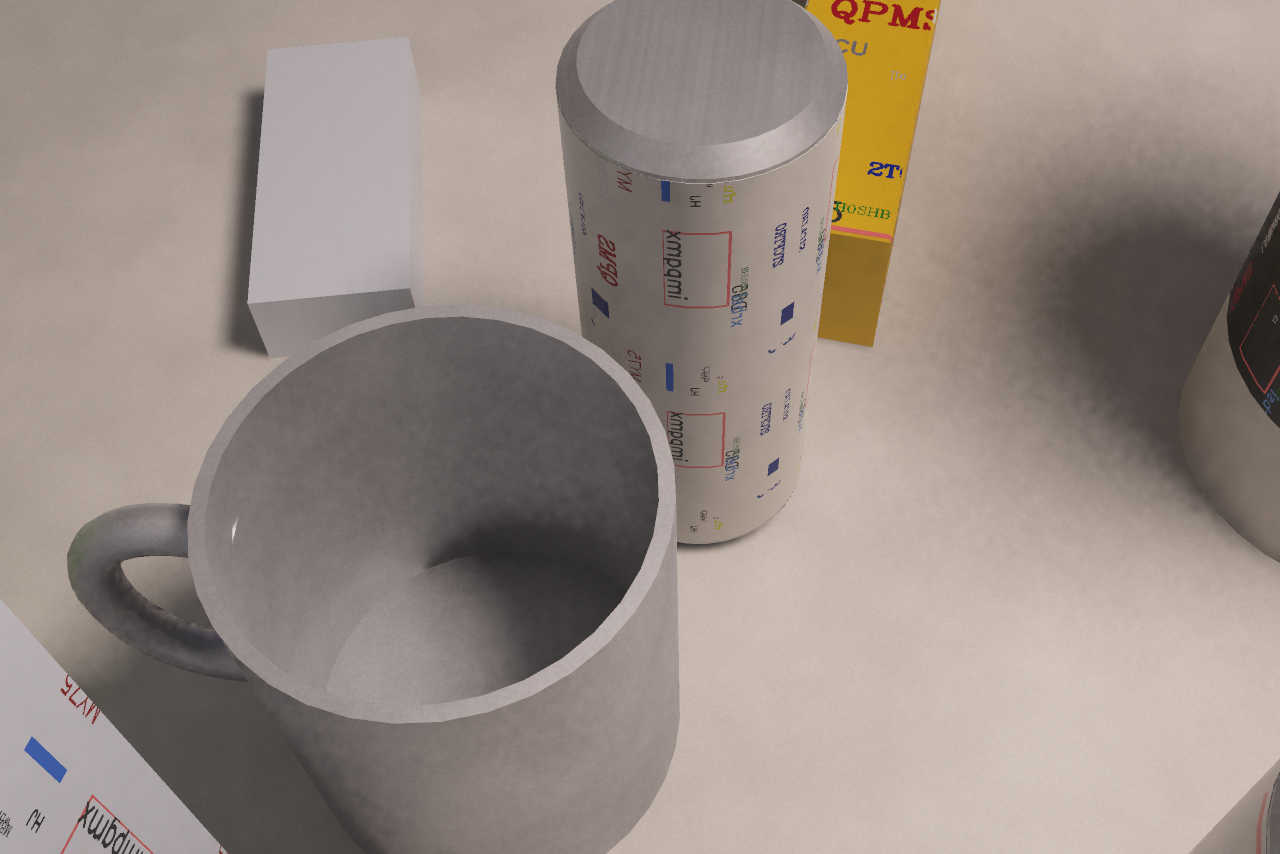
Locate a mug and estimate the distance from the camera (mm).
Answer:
(433, 580), 336 mm

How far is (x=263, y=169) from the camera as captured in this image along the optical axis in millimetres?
390

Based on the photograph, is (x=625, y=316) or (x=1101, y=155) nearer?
(x=625, y=316)

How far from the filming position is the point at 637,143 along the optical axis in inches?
9.32

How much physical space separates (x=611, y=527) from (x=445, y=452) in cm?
4.0

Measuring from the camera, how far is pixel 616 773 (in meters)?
0.271

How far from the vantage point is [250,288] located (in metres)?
0.365

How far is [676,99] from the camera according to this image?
0.241 meters

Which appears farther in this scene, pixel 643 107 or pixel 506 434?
pixel 506 434

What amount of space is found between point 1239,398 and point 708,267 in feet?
0.478

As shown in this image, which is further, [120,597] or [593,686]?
[120,597]

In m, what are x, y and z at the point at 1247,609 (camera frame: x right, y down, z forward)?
(0.145, 0.044, 0.329)

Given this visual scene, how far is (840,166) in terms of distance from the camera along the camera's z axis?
356mm

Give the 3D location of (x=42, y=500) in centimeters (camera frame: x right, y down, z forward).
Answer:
(-15.5, 1.9, 35.7)

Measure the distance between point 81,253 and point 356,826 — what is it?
21.1cm

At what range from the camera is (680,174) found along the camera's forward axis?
23.6cm

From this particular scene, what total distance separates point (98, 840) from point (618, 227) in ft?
0.442

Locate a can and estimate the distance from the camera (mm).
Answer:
(707, 230), 246 mm

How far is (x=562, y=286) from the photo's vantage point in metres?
0.393
